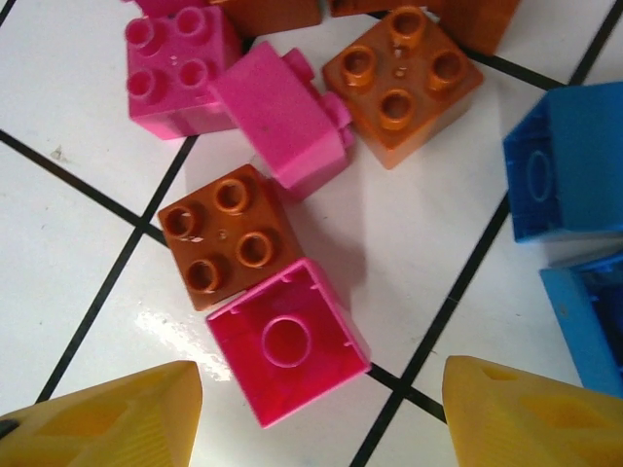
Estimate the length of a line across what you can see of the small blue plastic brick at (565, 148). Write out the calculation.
Physical span ≈ 3.2 cm
Endpoints: (560, 87), (573, 232)
Span in the image = √((573 − 560)² + (232 − 87)²) = 146 px
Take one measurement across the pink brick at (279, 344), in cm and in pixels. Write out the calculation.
Physical span ≈ 3.2 cm
Endpoints: (233, 371), (343, 309)
Span in the image = √((343 − 233)² + (371 − 309)²) = 126 px
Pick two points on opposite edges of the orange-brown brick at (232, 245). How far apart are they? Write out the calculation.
Physical span ≈ 3.1 cm
Endpoints: (203, 188), (252, 285)
Span in the image = √((252 − 203)² + (285 − 188)²) = 109 px
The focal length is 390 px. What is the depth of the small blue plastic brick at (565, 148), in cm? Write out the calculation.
Depth = focal length × physical span / span in the image = 390 × 3.2 / 146 = 8.5 cm
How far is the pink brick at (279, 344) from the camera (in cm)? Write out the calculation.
Depth = focal length × physical span / span in the image = 390 × 3.2 / 126 = 9.9 cm
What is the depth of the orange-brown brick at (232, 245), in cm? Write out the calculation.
Depth = focal length × physical span / span in the image = 390 × 3.1 / 109 = 11.1 cm
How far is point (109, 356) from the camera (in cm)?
12.9
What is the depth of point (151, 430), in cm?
6.8
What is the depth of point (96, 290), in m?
0.133
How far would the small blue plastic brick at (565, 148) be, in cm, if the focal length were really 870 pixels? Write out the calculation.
Depth = focal length × physical span / span in the image = 870 × 3.2 / 146 = 19.1 cm
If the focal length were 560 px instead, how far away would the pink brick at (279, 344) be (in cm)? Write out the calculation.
Depth = focal length × physical span / span in the image = 560 × 3.2 / 126 = 14.2 cm
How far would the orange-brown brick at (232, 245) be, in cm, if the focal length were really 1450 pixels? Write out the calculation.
Depth = focal length × physical span / span in the image = 1450 × 3.1 / 109 = 41.2 cm
